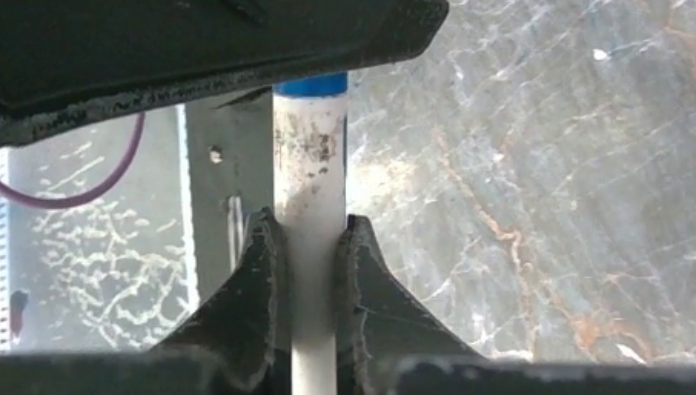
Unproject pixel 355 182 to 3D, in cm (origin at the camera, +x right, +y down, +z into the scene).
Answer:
(0.4, -0.8, 34.2)

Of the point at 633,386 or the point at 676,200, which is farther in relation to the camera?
the point at 676,200

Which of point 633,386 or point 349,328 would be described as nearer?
point 633,386

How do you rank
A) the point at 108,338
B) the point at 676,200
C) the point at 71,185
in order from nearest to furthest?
the point at 676,200
the point at 108,338
the point at 71,185

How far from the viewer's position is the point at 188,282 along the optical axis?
440 millimetres

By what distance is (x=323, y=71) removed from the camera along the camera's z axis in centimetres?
11.9

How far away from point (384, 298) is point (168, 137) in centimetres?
39.5

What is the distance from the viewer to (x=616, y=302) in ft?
0.820

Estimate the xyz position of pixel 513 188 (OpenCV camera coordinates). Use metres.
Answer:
(0.069, -0.004, 0.279)

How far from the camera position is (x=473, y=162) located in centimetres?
29.3

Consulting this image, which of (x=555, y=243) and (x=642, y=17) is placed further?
(x=555, y=243)

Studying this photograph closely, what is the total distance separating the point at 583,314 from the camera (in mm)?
258

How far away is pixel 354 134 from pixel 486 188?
84mm

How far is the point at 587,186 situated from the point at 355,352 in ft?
0.663

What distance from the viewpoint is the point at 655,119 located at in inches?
9.45

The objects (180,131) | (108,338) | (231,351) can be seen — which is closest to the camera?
(231,351)

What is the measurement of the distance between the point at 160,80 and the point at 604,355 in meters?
0.211

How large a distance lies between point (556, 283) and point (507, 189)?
1.69 inches

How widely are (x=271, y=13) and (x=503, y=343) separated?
0.210m

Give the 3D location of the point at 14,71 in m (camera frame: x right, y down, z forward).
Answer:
(-0.044, -0.017, 0.086)

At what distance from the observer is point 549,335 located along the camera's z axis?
0.268 m

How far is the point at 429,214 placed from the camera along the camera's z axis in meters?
0.310

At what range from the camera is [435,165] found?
30.7cm
